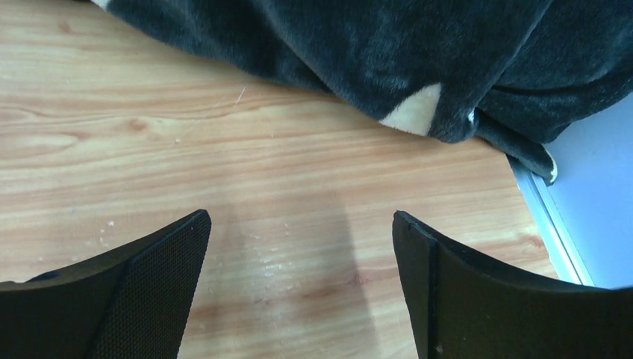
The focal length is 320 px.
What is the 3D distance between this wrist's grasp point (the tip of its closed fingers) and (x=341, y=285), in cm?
6.0

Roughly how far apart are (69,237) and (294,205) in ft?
0.39

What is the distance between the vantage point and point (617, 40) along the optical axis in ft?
0.58

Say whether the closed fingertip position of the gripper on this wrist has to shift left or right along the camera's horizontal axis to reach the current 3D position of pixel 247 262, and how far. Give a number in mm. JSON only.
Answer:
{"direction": "left", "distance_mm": 31}

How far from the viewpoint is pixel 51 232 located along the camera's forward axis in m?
0.16

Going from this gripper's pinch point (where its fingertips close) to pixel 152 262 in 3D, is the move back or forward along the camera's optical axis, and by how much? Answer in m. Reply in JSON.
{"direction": "back", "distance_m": 0.052}

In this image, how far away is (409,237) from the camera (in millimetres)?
123

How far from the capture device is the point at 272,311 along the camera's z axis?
171 millimetres

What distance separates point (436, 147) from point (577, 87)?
9.4cm

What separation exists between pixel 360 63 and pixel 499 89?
0.10 m

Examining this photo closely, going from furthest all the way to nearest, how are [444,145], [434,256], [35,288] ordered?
[444,145]
[434,256]
[35,288]

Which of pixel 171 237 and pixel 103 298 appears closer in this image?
pixel 103 298

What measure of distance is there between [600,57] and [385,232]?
6.38 inches

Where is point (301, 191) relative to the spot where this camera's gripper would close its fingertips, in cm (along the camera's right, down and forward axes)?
(-0.1, -1.1, 5.1)

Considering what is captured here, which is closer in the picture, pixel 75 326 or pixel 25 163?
pixel 75 326

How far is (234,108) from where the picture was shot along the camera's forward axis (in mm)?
211

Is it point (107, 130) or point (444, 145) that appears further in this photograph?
point (444, 145)

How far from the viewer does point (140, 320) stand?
0.297 feet

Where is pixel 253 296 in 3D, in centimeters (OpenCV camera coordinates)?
(-3.2, 6.3, 17.1)

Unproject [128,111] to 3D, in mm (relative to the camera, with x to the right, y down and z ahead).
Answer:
(-112, -40, 193)

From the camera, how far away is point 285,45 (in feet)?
0.56

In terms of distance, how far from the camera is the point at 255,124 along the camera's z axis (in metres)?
0.21

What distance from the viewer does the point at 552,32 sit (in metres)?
0.16

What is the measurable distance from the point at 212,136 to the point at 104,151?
0.06 m

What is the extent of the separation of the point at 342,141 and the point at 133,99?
0.14m

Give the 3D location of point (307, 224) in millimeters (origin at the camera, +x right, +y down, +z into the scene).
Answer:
(-4, 28, 193)

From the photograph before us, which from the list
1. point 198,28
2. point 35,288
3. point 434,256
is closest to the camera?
point 35,288
